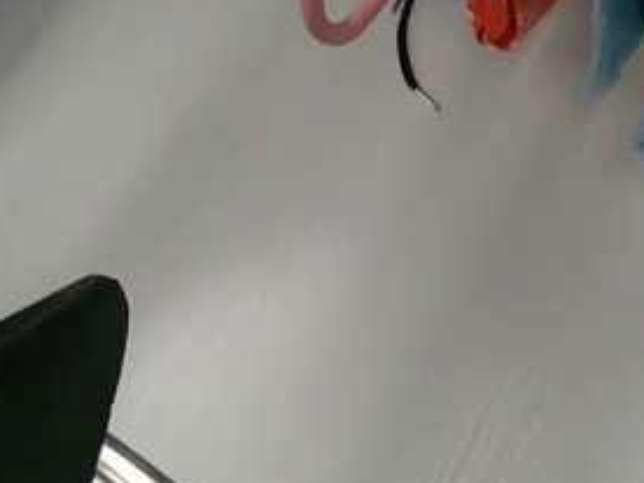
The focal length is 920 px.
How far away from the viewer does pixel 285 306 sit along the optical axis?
0.539 metres

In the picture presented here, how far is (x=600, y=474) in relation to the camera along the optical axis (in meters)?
0.454

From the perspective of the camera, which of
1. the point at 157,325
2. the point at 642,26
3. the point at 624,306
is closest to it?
the point at 642,26

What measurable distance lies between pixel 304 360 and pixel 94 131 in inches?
8.63

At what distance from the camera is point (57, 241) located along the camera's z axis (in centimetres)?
61.0

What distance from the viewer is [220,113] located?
0.587m

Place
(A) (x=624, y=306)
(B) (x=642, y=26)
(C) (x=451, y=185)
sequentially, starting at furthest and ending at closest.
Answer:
(C) (x=451, y=185), (A) (x=624, y=306), (B) (x=642, y=26)

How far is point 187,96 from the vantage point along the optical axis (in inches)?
23.59

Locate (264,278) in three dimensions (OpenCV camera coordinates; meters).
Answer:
(-0.033, 0.021, 0.548)

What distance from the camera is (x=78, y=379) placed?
0.133m

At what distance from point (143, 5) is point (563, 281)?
34.4 cm

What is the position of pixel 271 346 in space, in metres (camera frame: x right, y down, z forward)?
(-0.028, 0.059, 0.537)

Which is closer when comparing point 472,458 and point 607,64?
point 607,64

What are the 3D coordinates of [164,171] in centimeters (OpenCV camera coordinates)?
(-9.9, -4.5, 59.2)

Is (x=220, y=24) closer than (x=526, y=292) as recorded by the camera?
No

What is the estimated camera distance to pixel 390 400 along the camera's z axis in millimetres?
503

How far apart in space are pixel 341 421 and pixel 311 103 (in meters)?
0.192

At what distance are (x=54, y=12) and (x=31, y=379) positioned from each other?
59.1 cm

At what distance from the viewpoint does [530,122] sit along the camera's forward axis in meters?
0.509

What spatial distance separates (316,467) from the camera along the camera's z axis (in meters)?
0.510

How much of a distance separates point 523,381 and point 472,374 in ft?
0.091

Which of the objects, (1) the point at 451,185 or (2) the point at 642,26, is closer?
(2) the point at 642,26

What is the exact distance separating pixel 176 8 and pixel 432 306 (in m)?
0.276
